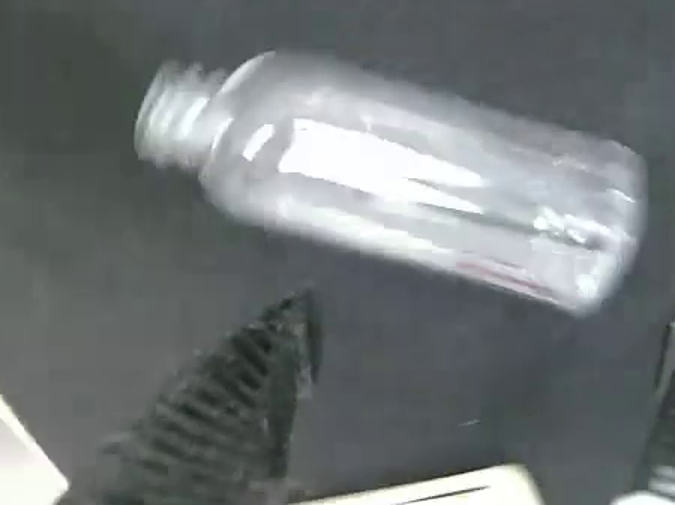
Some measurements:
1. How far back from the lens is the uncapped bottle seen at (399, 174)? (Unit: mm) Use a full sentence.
From where the picture was taken, the uncapped bottle seen at (399, 174) is about 183 mm away.
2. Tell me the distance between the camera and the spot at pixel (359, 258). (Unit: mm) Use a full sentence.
The spot at pixel (359, 258) is at a depth of 196 mm.
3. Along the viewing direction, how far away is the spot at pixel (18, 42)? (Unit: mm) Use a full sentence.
The spot at pixel (18, 42) is at a depth of 176 mm.
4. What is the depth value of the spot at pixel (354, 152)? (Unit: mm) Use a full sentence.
The depth of the spot at pixel (354, 152) is 181 mm.
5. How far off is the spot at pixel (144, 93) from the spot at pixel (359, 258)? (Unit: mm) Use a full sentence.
In the real scene, the spot at pixel (359, 258) and the spot at pixel (144, 93) are separated by 73 mm, point to point.
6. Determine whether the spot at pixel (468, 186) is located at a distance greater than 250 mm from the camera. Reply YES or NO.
NO
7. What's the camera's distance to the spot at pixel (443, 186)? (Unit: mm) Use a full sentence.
The range from the camera to the spot at pixel (443, 186) is 183 mm.
